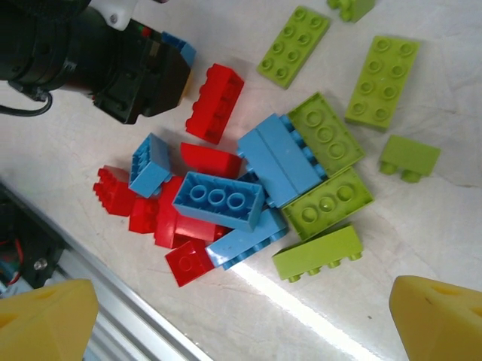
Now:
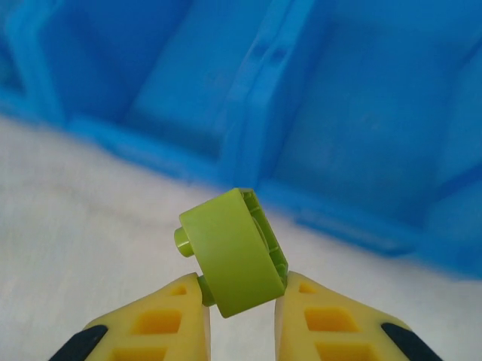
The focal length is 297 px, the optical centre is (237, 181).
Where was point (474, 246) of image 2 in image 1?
out of view
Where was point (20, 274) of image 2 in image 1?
[180, 13]
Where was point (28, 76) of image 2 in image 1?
out of view
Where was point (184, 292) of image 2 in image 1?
on the gripper
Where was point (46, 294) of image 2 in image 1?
[204, 20]
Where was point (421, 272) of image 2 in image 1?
out of view
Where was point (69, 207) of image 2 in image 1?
out of view
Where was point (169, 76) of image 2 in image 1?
out of view
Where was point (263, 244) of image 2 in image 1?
moved
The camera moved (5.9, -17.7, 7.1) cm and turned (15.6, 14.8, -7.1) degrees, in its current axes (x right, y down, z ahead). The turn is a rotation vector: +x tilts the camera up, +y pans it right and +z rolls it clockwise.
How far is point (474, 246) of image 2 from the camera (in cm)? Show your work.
In image 1: out of view, so can't triangulate
Estimated depth ≈ 16.5 cm
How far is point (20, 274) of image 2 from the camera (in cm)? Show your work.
In image 1: (180, 13)
Lens distortion: small
Corrected for the turn = (180, 13) rotated by (-15.6, -14.8, 7.1) degrees = (122, 90)
Parallax in y = 90 - 274 = -184 px
Pixels from centre = 90 - 181 = -91 px
Depth = (focal length * move down - pixels from centre * move ahead) / parallax = (297 * (-17.7) - (-91) * 7.1) / (-184) = (-5256.9 - (-646.1)) / (-184) = -4610.8 / (-184) = 25.1 cm
